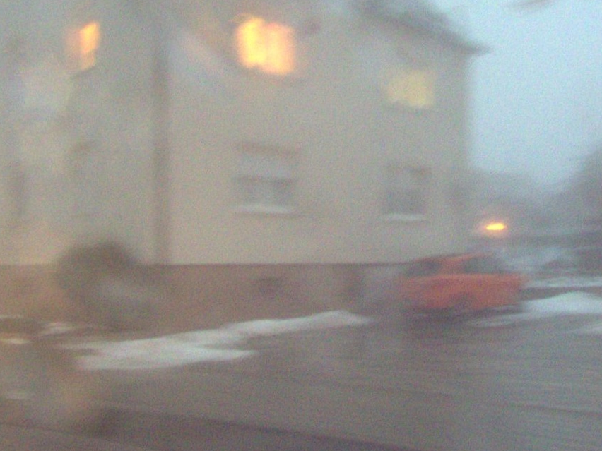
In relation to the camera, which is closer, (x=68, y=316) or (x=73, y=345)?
(x=73, y=345)

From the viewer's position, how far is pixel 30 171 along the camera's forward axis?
17.0 meters

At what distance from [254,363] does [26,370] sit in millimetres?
3203

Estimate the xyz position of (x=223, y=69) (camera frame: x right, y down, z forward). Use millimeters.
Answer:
(-178, -355, 1699)

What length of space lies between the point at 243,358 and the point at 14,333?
500cm

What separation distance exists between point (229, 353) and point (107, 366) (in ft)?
6.40

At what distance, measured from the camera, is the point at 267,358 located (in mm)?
10930

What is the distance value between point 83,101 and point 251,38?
0.78 meters

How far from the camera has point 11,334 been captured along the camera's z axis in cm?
1396

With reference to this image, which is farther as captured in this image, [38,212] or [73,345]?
[38,212]

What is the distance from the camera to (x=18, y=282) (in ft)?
59.1

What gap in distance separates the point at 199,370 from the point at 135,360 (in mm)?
1262

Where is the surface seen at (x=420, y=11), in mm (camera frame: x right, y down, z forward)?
(195, -335, 1141)

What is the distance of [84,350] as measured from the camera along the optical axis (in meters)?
11.9

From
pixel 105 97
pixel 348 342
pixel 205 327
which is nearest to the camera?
pixel 105 97

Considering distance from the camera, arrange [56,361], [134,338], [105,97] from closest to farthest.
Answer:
[105,97], [56,361], [134,338]

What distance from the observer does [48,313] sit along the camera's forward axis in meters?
16.2

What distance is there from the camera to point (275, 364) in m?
10.4

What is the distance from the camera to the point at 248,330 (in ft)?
43.1

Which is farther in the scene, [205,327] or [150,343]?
[205,327]

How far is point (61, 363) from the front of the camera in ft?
35.3

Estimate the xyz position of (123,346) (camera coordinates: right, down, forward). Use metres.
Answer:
(-2.86, 1.93, 11.70)

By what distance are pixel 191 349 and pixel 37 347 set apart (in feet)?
8.92
